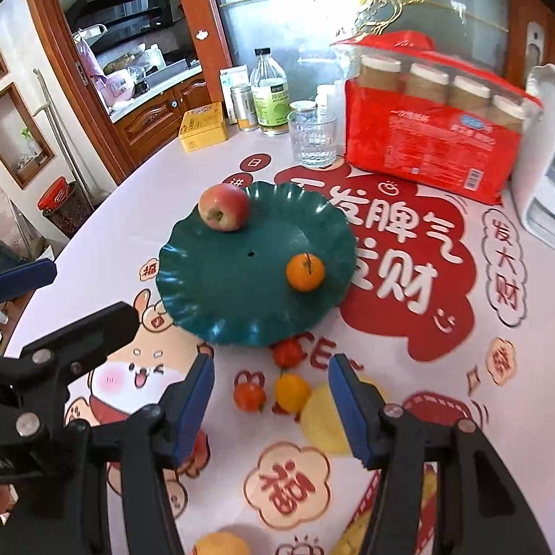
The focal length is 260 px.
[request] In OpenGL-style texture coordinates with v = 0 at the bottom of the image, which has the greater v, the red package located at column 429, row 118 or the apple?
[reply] the red package
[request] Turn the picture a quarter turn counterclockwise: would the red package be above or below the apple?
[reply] above
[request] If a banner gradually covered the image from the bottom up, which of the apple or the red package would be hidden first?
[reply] the apple
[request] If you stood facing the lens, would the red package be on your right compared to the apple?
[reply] no
